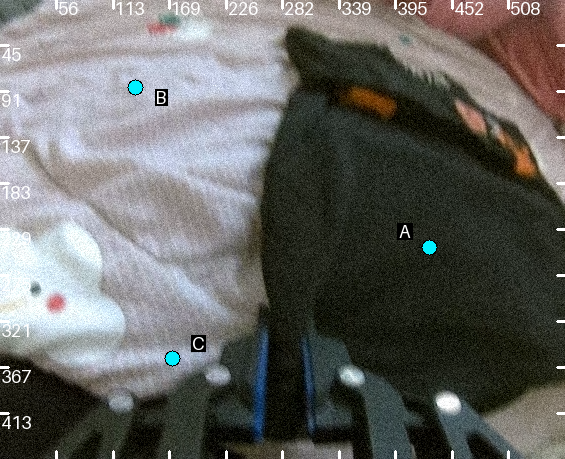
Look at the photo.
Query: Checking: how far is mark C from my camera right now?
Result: 10.9 cm
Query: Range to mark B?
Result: 22.0 cm
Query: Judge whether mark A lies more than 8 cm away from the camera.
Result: yes
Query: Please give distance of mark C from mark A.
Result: 15.1 cm
